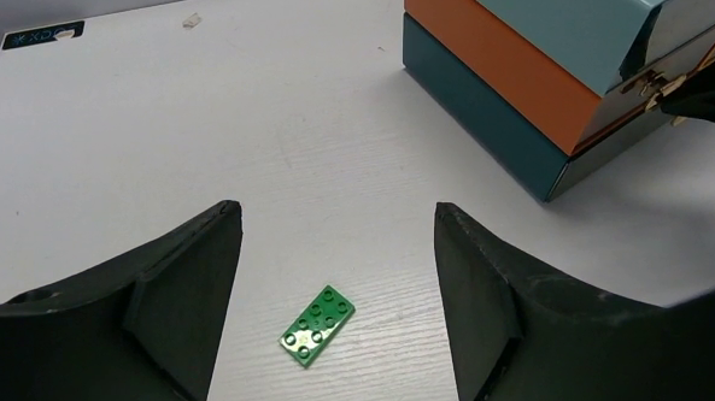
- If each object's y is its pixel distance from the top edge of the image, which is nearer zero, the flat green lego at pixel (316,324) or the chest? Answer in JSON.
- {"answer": "the chest"}
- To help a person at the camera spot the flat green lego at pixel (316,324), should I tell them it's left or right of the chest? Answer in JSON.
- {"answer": "left"}
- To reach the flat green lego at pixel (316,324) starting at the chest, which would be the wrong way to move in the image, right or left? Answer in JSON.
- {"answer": "right"}
